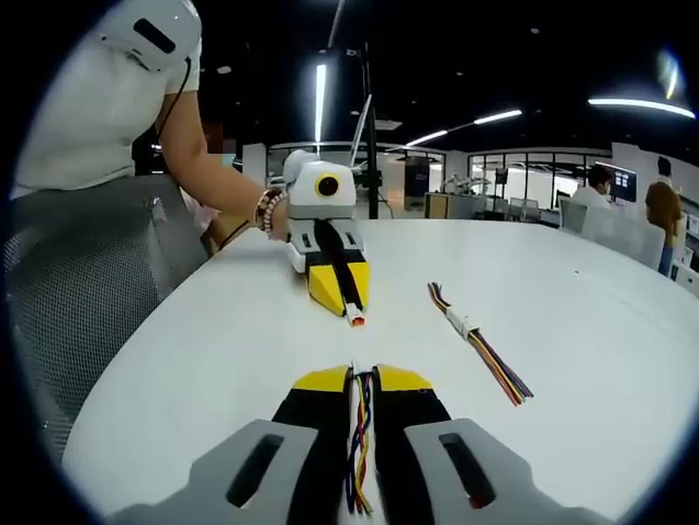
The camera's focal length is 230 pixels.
How far does the camera sit from point (x=438, y=198)? Reply in plain English.
The z-distance from the camera to point (x=438, y=198) is 186.2 inches.
Point (x=465, y=159) — depth? Reply in plain English.
The range from the camera to point (x=465, y=159) is 211.8 inches.
Estimate the camera's range to point (x=201, y=194). Reply in plain English.
The distance between the lens and point (x=201, y=194) is 12.1 inches.
